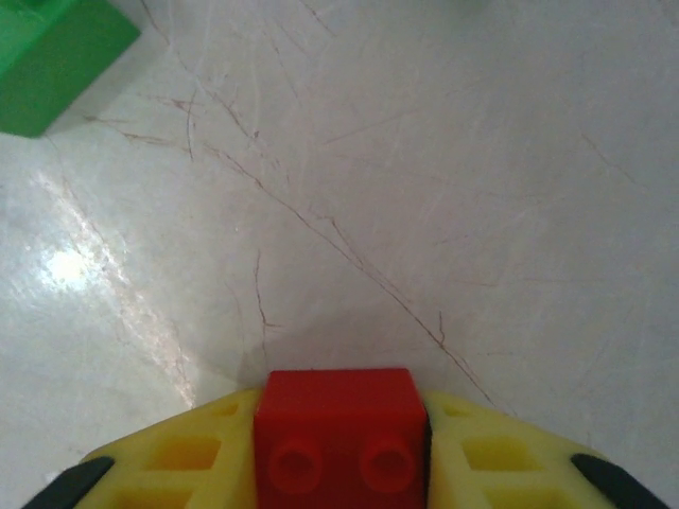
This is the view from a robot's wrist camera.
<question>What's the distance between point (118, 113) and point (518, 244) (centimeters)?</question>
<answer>8.8 cm or so.</answer>
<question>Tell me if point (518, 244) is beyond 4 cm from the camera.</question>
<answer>yes</answer>
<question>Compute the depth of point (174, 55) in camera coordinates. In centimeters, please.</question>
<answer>Close to 8.3 cm.</answer>
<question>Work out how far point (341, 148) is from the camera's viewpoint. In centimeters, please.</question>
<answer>Roughly 8.7 cm.</answer>
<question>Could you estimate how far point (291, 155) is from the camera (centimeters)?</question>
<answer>8.7 cm.</answer>
